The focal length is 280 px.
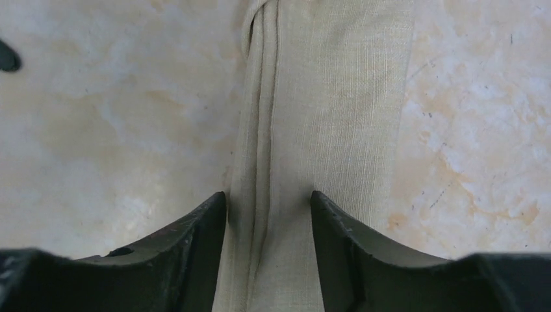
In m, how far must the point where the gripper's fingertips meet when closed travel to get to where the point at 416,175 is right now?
0.100

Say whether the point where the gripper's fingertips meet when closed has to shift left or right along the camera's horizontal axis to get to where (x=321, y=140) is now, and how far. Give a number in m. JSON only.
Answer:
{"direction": "right", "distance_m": 0.028}

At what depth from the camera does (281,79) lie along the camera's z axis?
0.458 feet

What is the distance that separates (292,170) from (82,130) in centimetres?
10.4

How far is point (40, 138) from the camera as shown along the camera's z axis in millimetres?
131

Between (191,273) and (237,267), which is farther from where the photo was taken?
(237,267)

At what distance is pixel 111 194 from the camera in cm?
13.9

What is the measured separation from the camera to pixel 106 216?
139 mm

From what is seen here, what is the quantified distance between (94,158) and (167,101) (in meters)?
0.045

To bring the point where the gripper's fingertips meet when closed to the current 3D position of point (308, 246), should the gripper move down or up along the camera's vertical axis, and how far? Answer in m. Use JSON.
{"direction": "down", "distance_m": 0.027}

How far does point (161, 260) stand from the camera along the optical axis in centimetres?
6.3

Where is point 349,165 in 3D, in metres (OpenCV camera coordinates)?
(0.039, 0.004, 0.148)

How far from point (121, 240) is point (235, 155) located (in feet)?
0.236

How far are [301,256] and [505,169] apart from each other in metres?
0.164

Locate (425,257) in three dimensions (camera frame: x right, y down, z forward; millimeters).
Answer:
(37, 25, 69)

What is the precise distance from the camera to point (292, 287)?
0.147 meters

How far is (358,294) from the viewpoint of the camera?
0.216 feet

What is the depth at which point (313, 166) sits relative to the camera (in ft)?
0.481

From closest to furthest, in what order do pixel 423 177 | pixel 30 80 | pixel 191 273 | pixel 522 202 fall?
pixel 191 273, pixel 30 80, pixel 423 177, pixel 522 202

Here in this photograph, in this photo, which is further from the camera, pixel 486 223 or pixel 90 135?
pixel 486 223

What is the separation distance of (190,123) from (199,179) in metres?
0.030

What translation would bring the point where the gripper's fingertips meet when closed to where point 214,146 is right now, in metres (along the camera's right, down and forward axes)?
(-0.029, -0.027, 0.001)

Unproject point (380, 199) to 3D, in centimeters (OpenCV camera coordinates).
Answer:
(5.8, 2.3, 15.5)

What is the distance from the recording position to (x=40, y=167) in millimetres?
132

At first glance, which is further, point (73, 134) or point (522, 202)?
point (522, 202)

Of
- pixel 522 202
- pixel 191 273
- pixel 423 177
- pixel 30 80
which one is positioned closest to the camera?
pixel 191 273

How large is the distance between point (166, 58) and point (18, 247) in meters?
0.115
